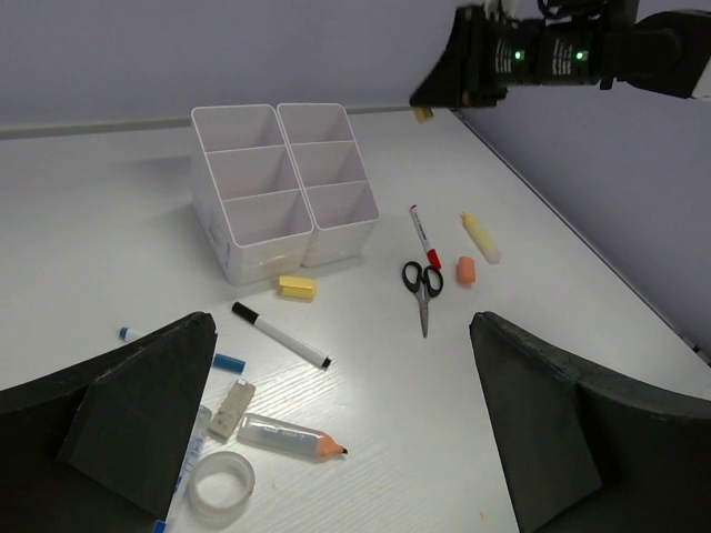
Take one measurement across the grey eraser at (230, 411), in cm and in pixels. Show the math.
Physical size ≈ 5.5 cm
Edges: (217, 435), (248, 382)
Size in the image = √((248 - 217)² + (435 - 382)²) = 61 px
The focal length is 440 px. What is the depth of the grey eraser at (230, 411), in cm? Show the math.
Depth = focal length × physical size / size in the image = 440 × 5.5 / 61 = 39.7 cm
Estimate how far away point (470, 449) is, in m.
0.457
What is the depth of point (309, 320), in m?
0.495
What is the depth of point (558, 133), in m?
0.833
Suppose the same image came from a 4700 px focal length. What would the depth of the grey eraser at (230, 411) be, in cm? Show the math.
Depth = focal length × physical size / size in the image = 4700 × 5.5 / 61 = 423.8 cm
